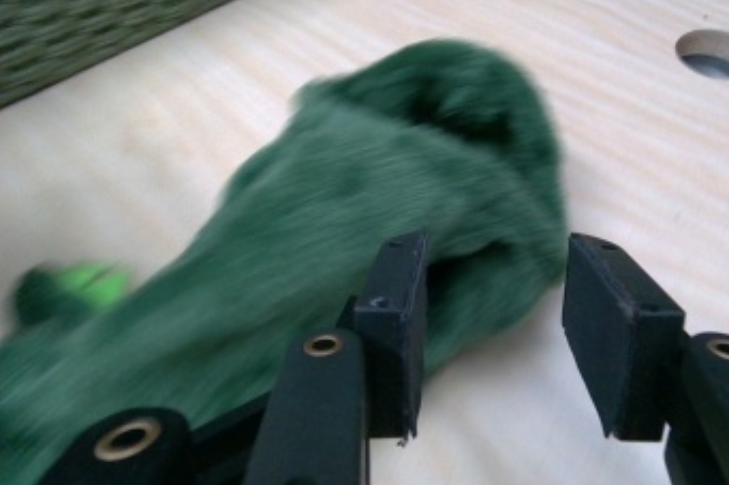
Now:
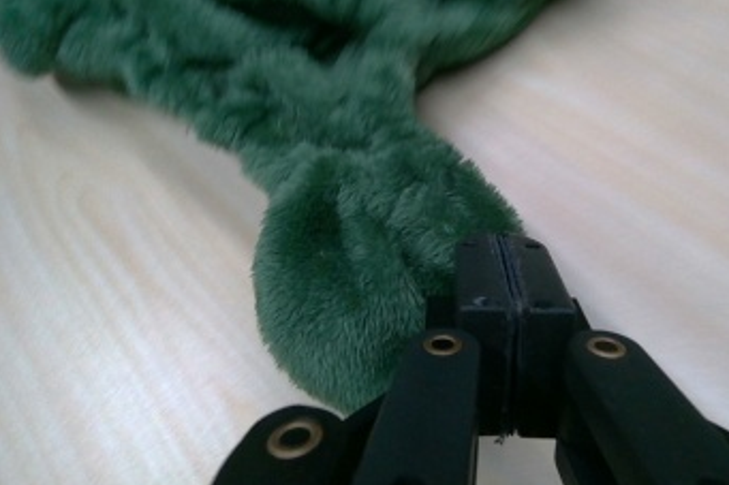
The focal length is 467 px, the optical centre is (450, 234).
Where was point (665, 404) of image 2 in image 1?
on the gripper
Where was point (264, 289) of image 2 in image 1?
out of view
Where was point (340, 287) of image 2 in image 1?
out of view
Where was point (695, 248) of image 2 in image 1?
out of view
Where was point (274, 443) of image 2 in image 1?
on the gripper
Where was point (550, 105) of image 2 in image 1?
out of view
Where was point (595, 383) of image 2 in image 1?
on the gripper
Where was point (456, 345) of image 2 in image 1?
on the gripper
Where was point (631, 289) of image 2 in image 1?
out of view
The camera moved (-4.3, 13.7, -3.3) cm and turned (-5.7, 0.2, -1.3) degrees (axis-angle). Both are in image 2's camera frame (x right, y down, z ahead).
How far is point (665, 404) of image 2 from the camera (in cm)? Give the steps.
Same point in image 1: it moves with the camera, so can't triangulate
Depth ≈ 6.0 cm
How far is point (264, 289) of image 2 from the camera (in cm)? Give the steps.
Same point in image 1: out of view, so can't triangulate
Depth ≈ 9.9 cm
